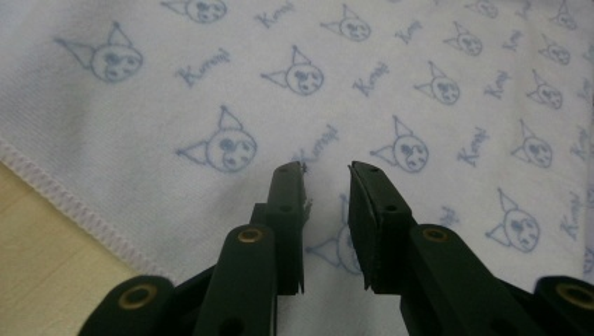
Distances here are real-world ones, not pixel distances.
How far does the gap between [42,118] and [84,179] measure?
2.5cm

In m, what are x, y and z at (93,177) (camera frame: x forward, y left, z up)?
(0.112, 0.075, -0.003)

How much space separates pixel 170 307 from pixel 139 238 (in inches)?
1.75

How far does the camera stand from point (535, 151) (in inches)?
7.54

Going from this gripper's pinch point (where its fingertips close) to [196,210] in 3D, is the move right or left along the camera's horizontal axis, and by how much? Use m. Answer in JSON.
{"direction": "left", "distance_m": 0.043}

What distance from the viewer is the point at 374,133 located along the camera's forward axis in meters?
0.16

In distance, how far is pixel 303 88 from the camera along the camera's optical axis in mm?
153

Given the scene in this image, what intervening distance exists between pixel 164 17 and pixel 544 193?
23.2 centimetres

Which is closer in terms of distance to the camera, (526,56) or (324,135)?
(324,135)

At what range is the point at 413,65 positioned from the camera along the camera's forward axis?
0.18m

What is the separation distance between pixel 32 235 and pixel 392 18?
0.696 ft

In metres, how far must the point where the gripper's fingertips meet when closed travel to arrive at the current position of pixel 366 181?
0.03

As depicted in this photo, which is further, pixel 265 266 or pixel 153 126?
pixel 153 126

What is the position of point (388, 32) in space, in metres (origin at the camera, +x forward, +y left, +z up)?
(0.186, -0.056, 0.083)

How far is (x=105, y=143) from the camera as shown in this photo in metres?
0.12

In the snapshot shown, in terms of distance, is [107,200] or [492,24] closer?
[107,200]

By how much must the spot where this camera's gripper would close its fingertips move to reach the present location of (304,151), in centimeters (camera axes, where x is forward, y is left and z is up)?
(2.1, 0.6, 1.5)

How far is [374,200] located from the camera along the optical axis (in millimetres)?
79

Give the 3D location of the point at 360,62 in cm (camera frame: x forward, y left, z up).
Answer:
(17.3, -3.6, 6.0)

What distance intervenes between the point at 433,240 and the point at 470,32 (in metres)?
0.20

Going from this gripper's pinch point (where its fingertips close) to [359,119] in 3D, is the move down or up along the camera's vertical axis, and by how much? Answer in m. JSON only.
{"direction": "up", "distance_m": 0.033}

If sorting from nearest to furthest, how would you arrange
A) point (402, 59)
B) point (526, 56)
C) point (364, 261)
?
point (364, 261) < point (402, 59) < point (526, 56)

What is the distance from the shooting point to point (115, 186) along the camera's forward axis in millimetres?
97

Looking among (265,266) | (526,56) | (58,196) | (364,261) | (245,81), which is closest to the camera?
(265,266)

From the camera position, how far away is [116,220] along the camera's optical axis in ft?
0.30

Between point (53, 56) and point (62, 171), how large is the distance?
0.05 meters

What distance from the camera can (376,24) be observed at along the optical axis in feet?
0.61
